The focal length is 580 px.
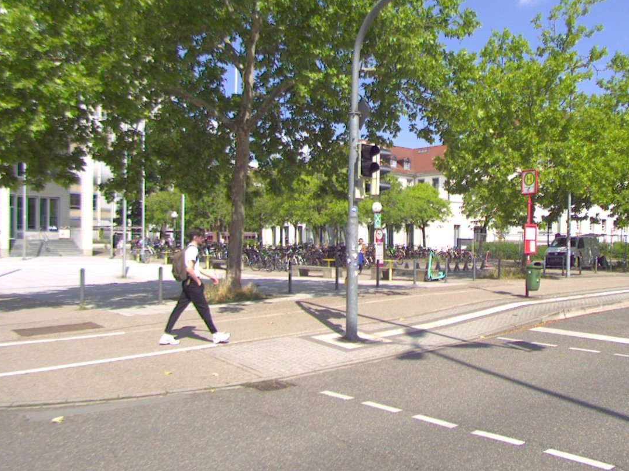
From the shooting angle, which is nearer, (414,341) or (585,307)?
(414,341)

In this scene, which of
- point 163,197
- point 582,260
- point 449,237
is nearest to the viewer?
point 582,260

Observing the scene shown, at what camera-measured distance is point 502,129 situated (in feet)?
69.4

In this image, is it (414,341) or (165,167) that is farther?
(165,167)

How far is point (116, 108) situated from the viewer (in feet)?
36.1

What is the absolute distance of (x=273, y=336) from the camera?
9.56 metres

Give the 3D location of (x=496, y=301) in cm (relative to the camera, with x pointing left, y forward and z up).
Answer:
(-421, 1289, -147)

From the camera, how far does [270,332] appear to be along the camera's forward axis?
995cm

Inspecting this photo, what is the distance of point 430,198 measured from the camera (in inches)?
1830

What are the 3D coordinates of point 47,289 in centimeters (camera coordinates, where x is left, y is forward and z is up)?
(805, 1853, -159)

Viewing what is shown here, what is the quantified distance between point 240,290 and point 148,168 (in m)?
4.37

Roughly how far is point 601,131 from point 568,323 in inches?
505

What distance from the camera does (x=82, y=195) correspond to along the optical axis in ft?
152

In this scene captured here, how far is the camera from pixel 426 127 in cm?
1519

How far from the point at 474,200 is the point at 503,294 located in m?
28.8

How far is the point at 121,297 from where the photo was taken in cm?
1477

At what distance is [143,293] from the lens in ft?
52.0

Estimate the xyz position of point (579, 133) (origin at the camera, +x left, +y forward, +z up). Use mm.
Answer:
(-11984, 24975, 4434)

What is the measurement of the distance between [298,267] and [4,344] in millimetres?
18467

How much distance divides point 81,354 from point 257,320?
3.46 meters

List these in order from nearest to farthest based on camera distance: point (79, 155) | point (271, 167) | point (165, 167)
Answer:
1. point (79, 155)
2. point (165, 167)
3. point (271, 167)

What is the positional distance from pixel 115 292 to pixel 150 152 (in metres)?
4.02

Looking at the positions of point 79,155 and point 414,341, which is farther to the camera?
point 79,155
